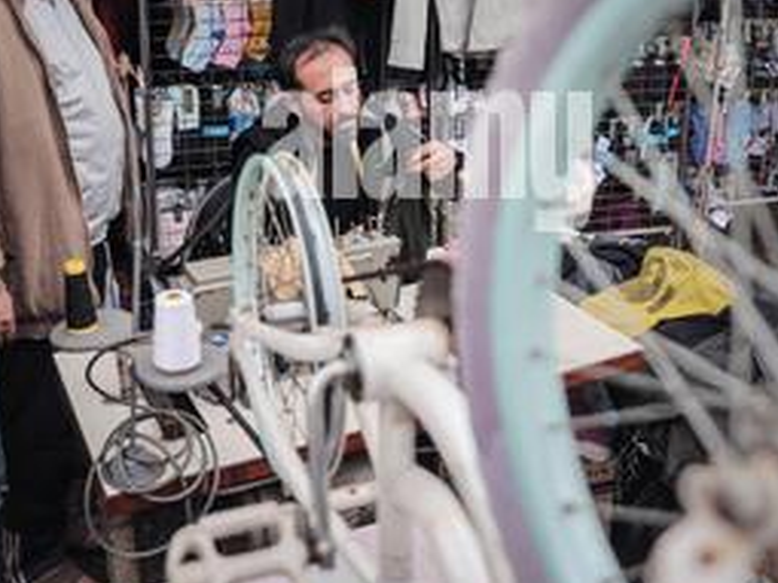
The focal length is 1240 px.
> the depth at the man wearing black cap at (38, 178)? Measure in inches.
104.7
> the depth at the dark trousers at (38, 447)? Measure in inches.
110.0
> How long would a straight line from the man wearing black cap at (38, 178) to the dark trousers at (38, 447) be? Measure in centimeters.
62.3
